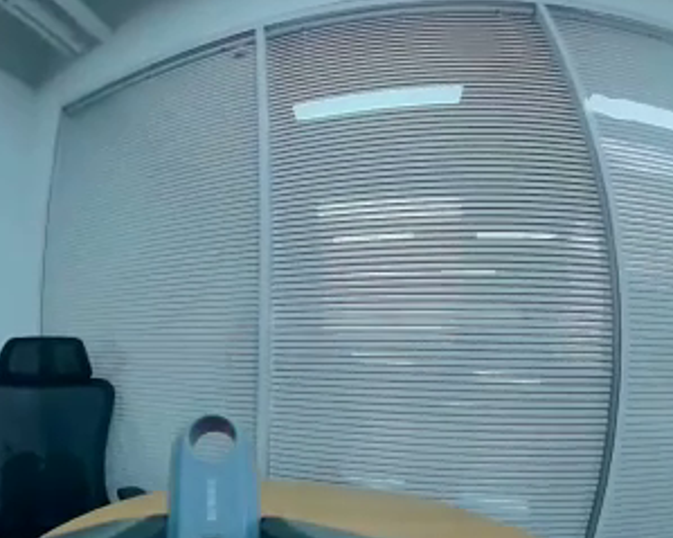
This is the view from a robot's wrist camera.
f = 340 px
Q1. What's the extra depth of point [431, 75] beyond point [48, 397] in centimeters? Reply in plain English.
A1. Subtracting the depth of point [48, 397] from that of point [431, 75] gives 37.2 centimetres.

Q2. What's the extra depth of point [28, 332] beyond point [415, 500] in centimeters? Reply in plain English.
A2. Subtracting the depth of point [415, 500] from that of point [28, 332] gives 37.1 centimetres.

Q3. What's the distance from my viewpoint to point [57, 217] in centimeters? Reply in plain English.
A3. The camera's distance to point [57, 217] comes out to 126.4 centimetres.

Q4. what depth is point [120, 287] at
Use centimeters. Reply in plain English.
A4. From the viewpoint of this photo, point [120, 287] is 114.3 centimetres away.

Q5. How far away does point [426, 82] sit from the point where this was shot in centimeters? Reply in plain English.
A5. Point [426, 82] sits 118.9 centimetres from the camera.

